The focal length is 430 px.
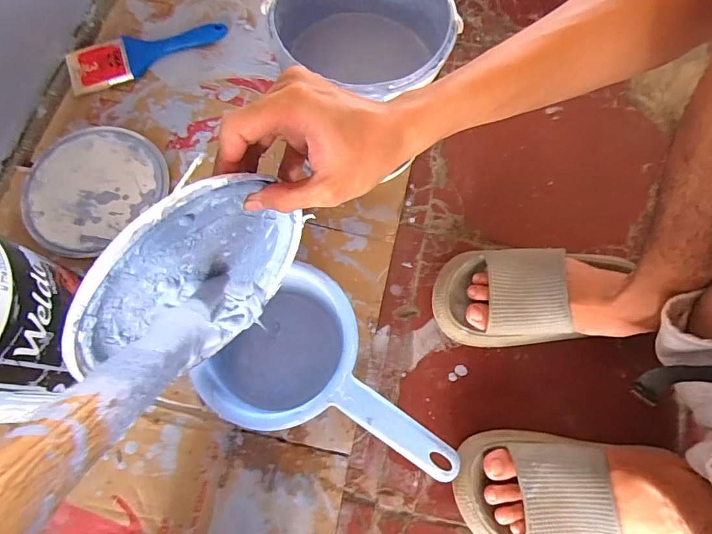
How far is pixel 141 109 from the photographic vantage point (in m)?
0.578

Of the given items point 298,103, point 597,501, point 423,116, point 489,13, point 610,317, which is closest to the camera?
point 298,103

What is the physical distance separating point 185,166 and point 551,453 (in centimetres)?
53.7

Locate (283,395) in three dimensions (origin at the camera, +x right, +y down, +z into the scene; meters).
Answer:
(-0.071, 0.126, 0.418)

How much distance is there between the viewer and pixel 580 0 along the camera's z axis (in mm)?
285

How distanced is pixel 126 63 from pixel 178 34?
0.083 m

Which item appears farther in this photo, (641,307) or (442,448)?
(641,307)

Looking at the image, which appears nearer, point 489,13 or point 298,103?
point 298,103

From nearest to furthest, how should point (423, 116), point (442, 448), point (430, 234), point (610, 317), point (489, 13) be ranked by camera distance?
point (423, 116), point (442, 448), point (610, 317), point (430, 234), point (489, 13)

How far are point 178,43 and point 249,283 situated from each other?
440 mm

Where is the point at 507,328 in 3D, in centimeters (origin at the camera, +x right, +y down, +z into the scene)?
(16.5, 6.7, 46.5)

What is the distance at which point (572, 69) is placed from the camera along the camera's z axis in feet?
0.947

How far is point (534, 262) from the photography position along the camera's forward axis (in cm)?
47.2

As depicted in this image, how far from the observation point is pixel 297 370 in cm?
43.5

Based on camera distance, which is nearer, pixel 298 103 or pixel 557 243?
pixel 298 103

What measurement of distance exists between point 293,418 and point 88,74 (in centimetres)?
54.6

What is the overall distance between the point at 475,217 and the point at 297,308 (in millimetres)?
259

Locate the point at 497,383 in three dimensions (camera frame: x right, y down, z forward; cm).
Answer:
(16.2, 13.4, 49.1)

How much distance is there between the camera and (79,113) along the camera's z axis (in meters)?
0.575

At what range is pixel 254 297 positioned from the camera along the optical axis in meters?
0.366

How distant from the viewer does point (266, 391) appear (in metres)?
0.415

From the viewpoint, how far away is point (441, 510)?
44.9 cm
